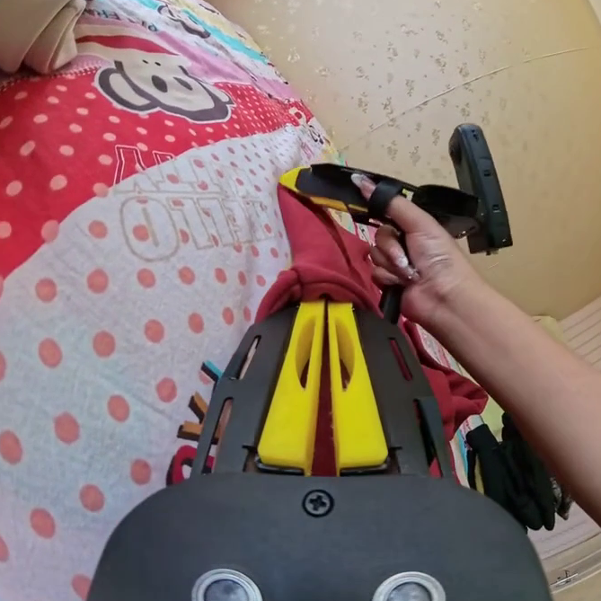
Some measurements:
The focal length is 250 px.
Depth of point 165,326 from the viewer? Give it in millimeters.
I'd estimate 92 mm.

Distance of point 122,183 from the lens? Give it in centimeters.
Looks like 10.2 cm.

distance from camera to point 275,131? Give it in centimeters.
I'd estimate 38.6 cm.

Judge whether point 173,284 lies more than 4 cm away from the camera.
Yes.

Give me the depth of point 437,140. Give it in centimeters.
Around 117.3 cm.

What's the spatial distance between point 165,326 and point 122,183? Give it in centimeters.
Somewhere around 7.7 cm.

